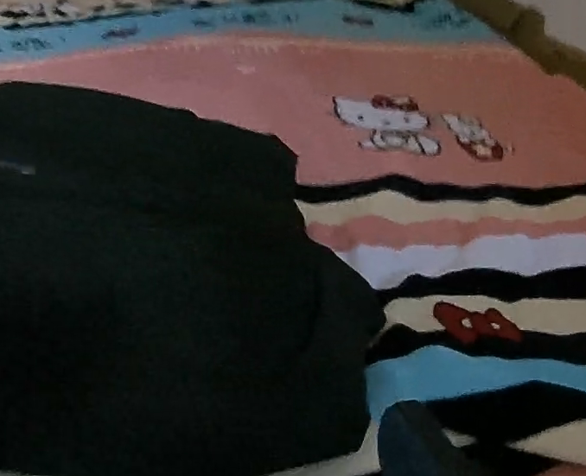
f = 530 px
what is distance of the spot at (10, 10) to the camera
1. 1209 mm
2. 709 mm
1.

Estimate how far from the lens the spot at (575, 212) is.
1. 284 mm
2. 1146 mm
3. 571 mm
3.

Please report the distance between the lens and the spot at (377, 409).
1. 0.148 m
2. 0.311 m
2.

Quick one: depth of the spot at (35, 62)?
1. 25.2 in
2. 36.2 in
2.

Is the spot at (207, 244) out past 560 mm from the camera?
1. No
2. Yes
1.

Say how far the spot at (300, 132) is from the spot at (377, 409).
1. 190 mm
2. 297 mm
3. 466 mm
3.

